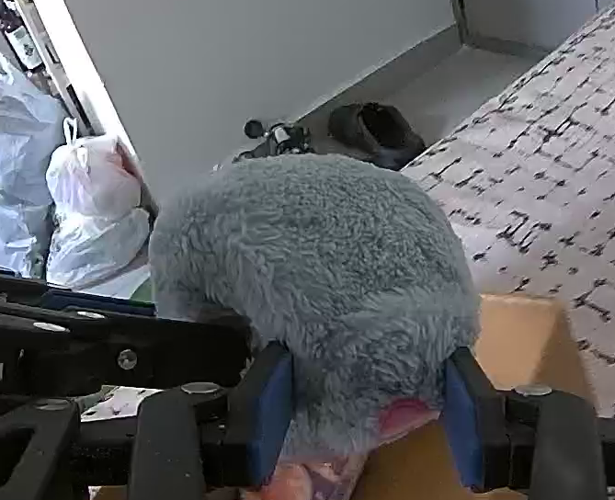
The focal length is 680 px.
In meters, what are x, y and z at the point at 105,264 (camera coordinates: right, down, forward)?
(-0.430, 0.034, 1.416)

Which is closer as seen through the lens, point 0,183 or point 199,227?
point 199,227

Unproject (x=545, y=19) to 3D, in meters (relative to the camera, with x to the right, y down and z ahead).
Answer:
(0.558, -0.540, 1.484)

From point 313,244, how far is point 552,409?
6.4 cm

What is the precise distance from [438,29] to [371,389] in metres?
1.72

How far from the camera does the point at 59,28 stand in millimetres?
1297

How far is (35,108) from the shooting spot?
4.644ft

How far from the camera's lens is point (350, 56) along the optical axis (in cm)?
159.0

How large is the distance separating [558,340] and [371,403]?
5.62 inches

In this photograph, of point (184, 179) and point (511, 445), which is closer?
point (511, 445)

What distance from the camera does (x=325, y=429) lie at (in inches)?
5.00

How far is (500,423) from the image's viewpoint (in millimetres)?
96

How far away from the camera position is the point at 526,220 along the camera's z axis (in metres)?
0.44

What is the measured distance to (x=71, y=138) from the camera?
4.515 ft

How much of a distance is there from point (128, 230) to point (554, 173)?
109.7cm

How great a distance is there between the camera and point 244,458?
0.301ft

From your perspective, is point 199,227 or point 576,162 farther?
point 576,162
